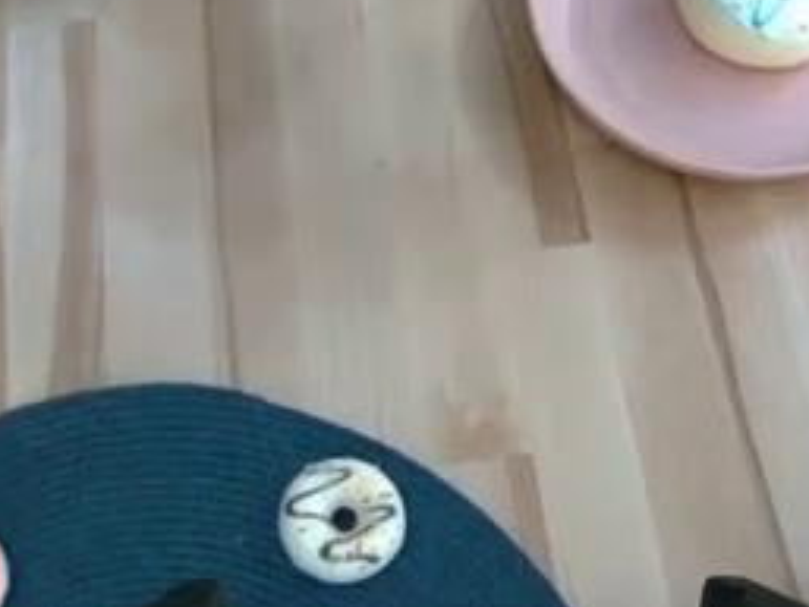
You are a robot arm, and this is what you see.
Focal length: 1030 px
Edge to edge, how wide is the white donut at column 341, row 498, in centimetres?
4.8 centimetres
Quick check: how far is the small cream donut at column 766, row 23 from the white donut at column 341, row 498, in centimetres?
29.0 centimetres
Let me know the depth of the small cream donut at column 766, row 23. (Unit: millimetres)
460 millimetres
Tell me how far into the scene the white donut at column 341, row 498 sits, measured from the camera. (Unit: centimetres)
40.3 centimetres
